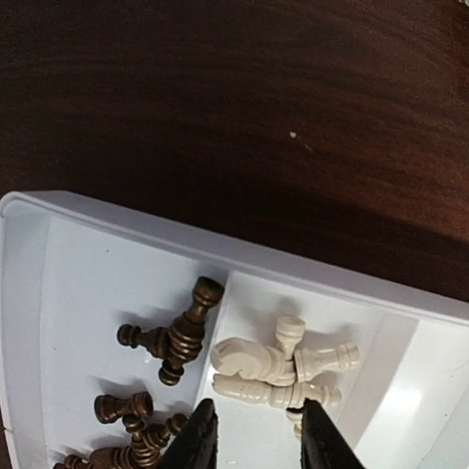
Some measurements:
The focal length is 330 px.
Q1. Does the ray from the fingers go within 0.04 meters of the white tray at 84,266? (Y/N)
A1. N

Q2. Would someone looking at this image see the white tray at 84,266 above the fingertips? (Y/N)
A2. Y

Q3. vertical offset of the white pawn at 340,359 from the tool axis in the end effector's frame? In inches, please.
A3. down by 0.9

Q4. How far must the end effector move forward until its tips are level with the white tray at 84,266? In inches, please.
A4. 2.7

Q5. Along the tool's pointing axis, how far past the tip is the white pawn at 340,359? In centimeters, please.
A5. 4.9

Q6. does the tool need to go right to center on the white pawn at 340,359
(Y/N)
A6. Y

